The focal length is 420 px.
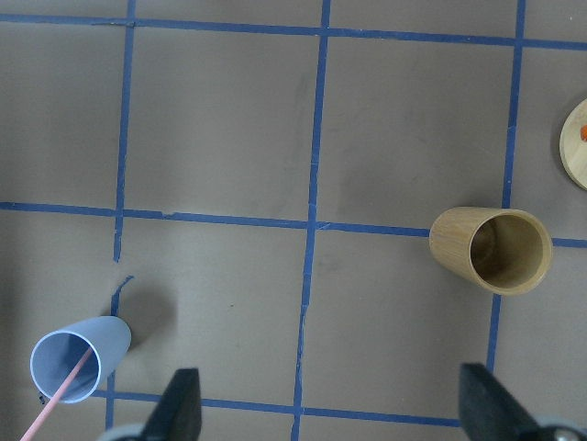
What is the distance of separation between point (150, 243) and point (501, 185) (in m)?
0.445

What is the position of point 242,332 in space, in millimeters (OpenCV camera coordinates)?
(-72, 147, 543)

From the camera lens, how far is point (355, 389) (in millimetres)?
542

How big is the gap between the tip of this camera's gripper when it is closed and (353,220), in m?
0.380

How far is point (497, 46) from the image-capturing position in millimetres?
514

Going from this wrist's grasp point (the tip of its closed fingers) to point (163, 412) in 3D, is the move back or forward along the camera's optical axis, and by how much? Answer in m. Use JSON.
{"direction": "back", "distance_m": 0.045}

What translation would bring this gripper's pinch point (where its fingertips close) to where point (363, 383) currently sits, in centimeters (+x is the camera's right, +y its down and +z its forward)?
(7.2, 15.1, 38.1)

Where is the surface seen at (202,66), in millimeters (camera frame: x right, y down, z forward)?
(-120, -188, 528)

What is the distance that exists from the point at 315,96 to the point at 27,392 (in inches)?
21.38

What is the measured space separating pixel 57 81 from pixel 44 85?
0.018m

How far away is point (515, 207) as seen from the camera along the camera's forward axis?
52.3 cm

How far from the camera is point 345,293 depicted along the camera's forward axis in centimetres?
53.6

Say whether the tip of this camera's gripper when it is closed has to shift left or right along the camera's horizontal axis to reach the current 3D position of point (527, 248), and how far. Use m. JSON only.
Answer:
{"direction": "right", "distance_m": 0.224}

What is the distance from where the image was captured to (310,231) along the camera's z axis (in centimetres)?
53.3

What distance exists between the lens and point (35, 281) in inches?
21.72

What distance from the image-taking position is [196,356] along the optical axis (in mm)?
548

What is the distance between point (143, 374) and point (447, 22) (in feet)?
1.921

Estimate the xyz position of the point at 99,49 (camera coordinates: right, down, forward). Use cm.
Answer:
(-25.1, -21.2, 53.1)

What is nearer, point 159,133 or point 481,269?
point 481,269

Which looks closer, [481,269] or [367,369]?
[481,269]

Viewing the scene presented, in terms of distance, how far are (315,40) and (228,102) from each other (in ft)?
0.427

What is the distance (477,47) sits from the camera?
1.688 feet

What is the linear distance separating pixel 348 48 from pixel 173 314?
1.315ft

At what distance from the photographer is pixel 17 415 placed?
56.4 centimetres
